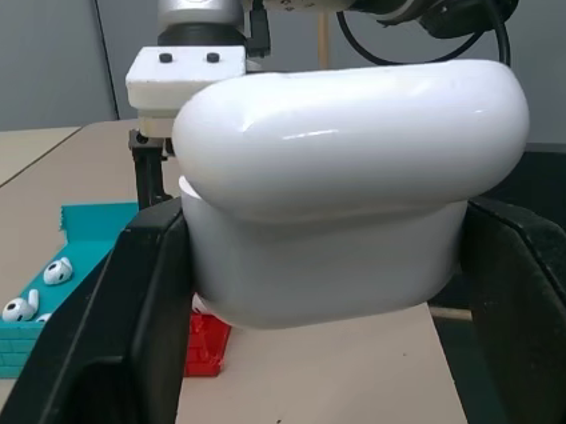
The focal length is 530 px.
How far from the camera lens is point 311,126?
69 mm

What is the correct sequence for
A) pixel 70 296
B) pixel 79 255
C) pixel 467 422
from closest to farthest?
1. pixel 70 296
2. pixel 467 422
3. pixel 79 255

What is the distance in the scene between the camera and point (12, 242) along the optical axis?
42.2 centimetres

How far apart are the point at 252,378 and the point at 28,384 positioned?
206 mm

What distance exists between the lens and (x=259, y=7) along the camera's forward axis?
0.29 m

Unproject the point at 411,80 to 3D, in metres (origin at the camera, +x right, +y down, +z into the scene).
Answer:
(0.018, -0.018, 0.073)

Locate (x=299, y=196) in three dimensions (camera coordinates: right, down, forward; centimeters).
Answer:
(0.2, -0.2, 7.1)

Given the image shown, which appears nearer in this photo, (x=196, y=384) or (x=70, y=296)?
(x=70, y=296)

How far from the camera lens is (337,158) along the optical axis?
0.07 metres

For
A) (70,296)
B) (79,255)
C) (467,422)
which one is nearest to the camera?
(70,296)

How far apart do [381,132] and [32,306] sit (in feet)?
0.99

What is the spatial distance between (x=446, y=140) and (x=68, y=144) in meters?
0.68

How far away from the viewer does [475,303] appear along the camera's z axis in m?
0.09

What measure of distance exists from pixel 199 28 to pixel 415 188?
0.706ft

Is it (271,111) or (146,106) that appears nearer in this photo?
(271,111)

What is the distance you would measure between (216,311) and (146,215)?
0.067 feet

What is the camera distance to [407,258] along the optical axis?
9.0 centimetres

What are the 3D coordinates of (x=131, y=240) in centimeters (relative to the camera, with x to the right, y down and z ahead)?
(-2.3, 0.4, 7.9)

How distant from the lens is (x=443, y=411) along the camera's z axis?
0.759 ft

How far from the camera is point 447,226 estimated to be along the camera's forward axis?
3.47 inches

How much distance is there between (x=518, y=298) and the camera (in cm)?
7.4

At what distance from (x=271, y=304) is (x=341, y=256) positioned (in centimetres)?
1.4

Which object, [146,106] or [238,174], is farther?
[146,106]
